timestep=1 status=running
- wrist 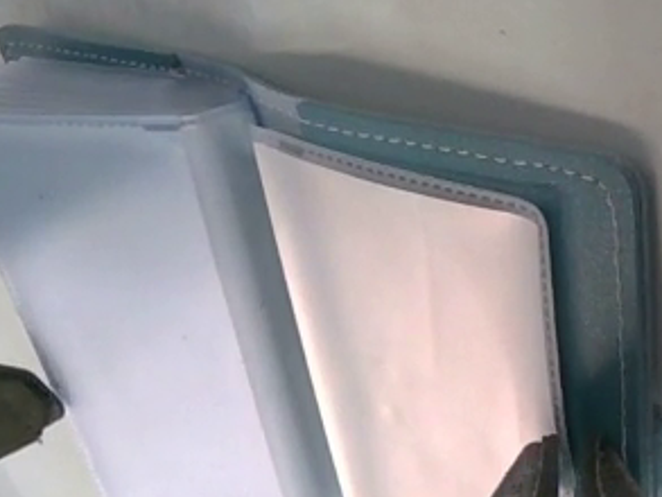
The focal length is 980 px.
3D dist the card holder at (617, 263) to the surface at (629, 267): 0.2 cm
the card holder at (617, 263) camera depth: 12.4 cm
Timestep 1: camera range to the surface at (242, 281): 17.9 cm
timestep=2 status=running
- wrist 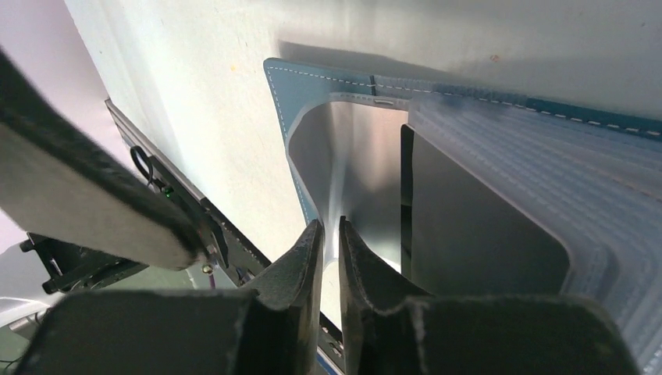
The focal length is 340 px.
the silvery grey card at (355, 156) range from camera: 13.0 cm
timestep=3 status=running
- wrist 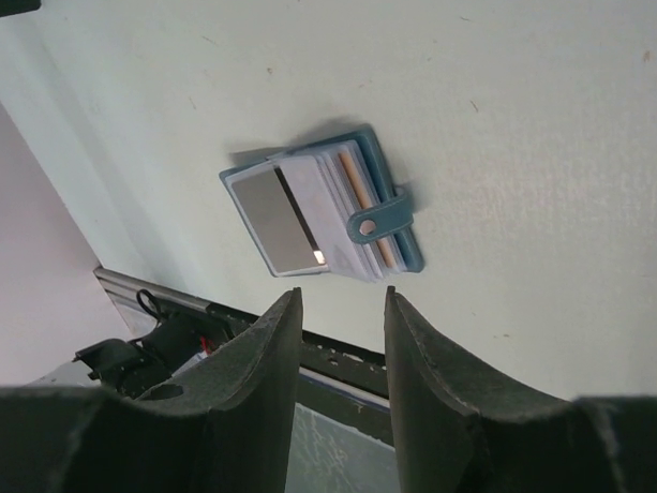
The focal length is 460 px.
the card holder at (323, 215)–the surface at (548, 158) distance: 15.2 cm
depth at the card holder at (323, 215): 32.1 cm
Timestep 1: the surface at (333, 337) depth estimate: 17.7 cm
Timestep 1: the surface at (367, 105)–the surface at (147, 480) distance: 10.5 cm
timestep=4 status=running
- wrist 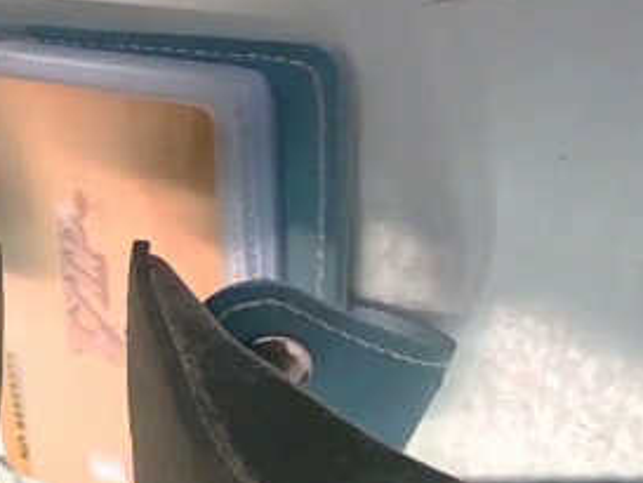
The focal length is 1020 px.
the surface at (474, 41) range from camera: 14.0 cm
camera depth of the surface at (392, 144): 15.1 cm
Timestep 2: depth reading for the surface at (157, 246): 7.1 cm
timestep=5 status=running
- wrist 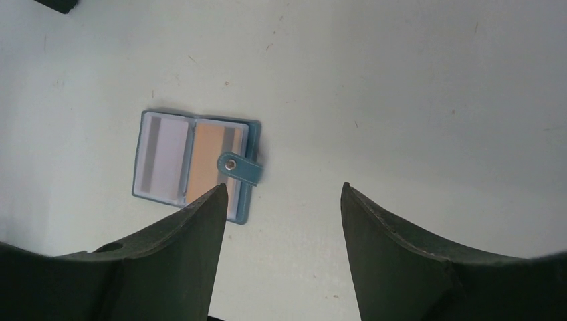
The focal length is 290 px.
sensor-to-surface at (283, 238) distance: 27.6 cm
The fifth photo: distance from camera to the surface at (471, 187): 22.0 cm
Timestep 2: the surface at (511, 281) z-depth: 6.8 cm
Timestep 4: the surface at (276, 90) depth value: 15.1 cm
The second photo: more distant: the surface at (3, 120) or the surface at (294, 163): The surface at (294, 163)
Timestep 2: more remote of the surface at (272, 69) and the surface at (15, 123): The surface at (272, 69)
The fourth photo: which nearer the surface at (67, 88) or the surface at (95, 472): The surface at (67, 88)
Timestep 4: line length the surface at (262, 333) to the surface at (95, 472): 6.2 cm
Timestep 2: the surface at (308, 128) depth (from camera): 14.3 cm
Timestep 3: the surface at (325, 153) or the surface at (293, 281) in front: The surface at (325, 153)
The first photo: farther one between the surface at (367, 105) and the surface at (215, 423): The surface at (215, 423)
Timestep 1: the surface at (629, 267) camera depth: 12.3 cm
